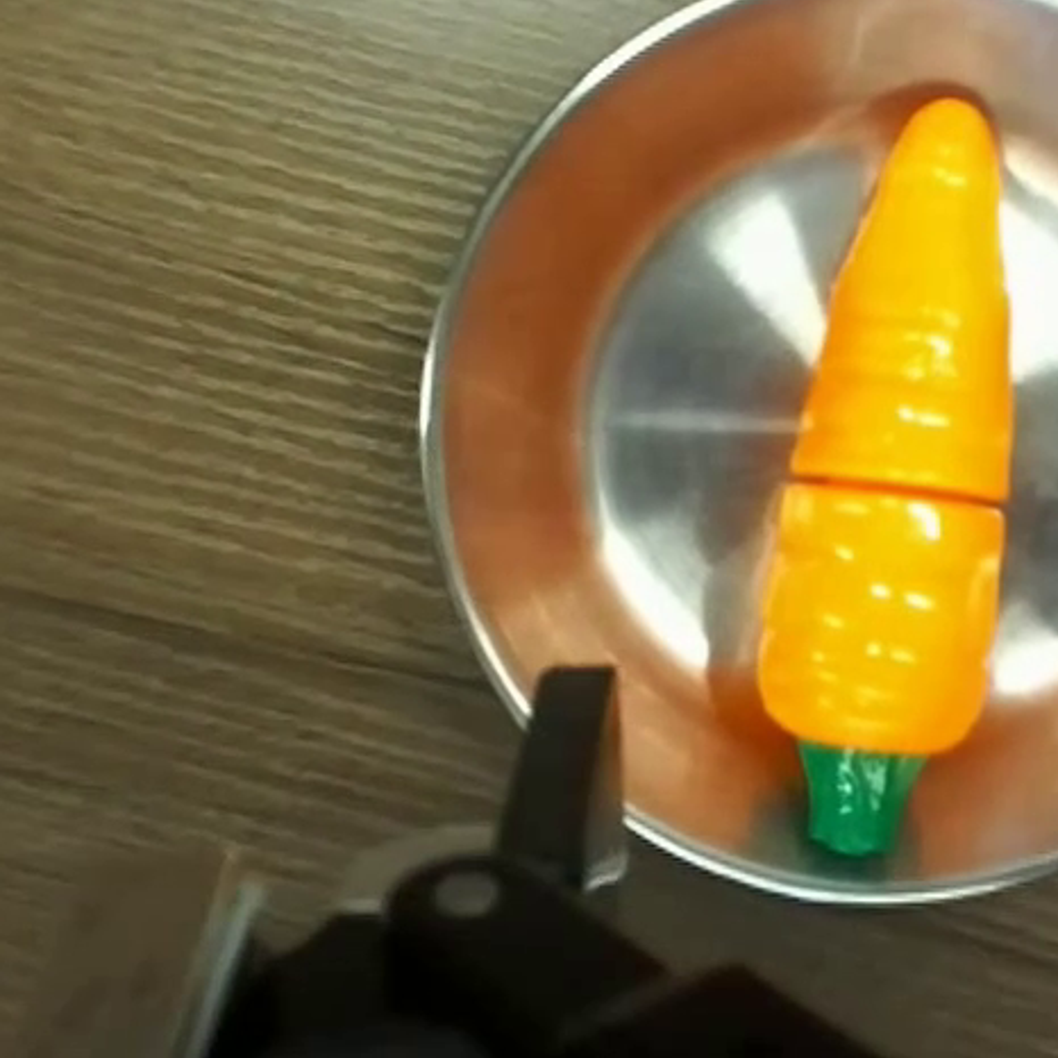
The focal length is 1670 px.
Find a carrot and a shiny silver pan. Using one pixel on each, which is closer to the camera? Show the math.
Carrot: at (886, 536), depth: about 24.0 cm
Shiny silver pan: at (625, 339), depth: about 26.5 cm
Comparison: 24.0 < 26.5
Closer: carrot
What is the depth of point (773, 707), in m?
0.250
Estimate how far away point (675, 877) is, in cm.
28.3
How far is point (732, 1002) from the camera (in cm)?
9.7
